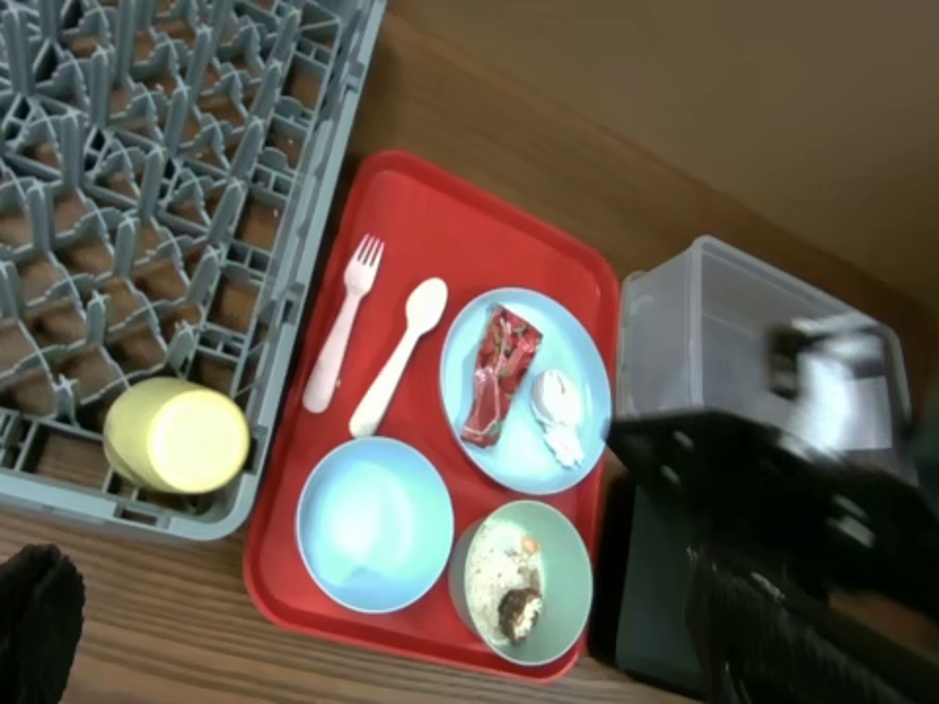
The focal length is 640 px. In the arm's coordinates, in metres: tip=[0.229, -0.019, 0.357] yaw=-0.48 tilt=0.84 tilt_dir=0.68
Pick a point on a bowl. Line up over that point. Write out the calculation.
Bowl: at (376, 505)
Going straight down, the gripper lands at: (152, 552)
Offset right in the image ~ 0.159 m
Offset up in the image ~ 0.035 m
Image right, in the arm's axes = (cos(yaw), sin(yaw)) = (cos(-0.48), sin(-0.48)) = (0.887, -0.462)
Image up, in the arm's axes = (-sin(yaw), cos(yaw)) = (0.462, 0.887)
Move = offset right * image right + offset up * image up = 0.159 * (0.887, -0.462) + 0.035 * (0.462, 0.887) = (0.157, -0.042) m
Goal = tip + move = (0.229, -0.019) + (0.157, -0.042) = (0.386, -0.061) m
Length of the move = sqrt(0.157**2 + (-0.042)**2) = 0.163 m
Lined up before moving (within 0.02 m)? 0.163 >= 0.02, so no
